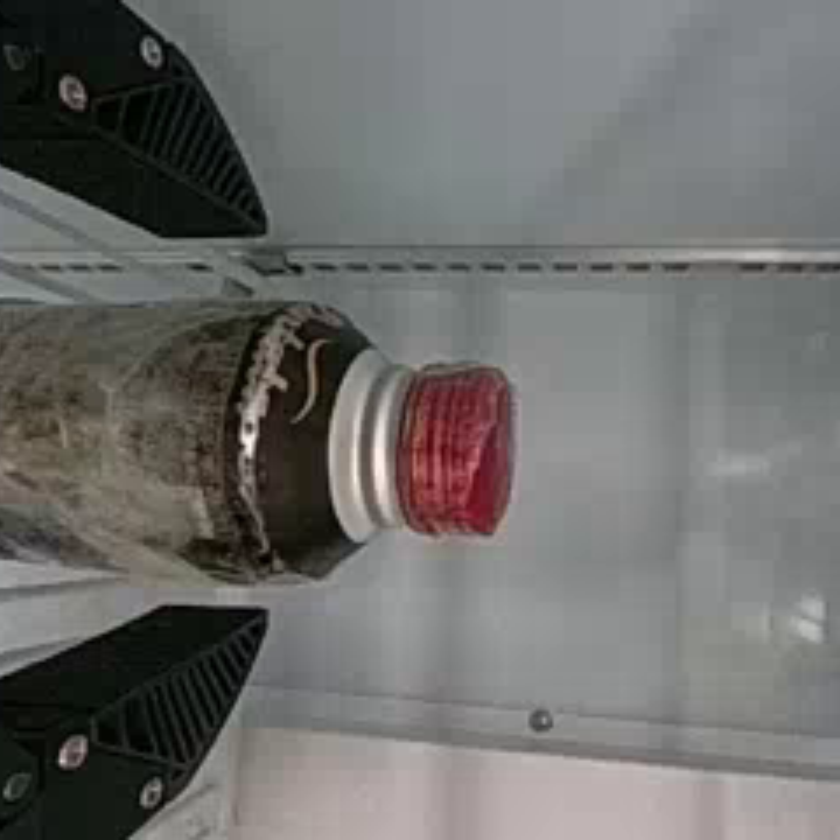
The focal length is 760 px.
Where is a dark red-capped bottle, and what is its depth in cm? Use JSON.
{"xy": [110, 435], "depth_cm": 14.9}
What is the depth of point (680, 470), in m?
0.31
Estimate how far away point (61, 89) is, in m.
0.12
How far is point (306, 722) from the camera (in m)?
0.31
